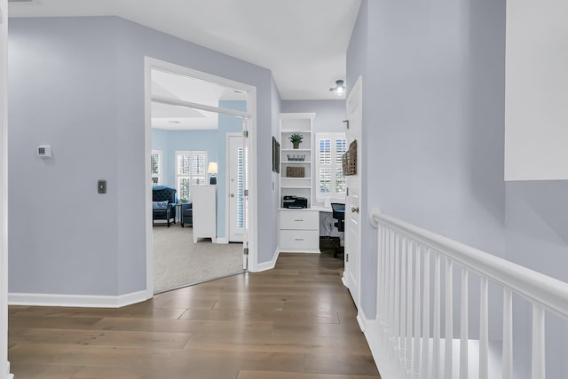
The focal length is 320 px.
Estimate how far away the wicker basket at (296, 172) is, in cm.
555.1
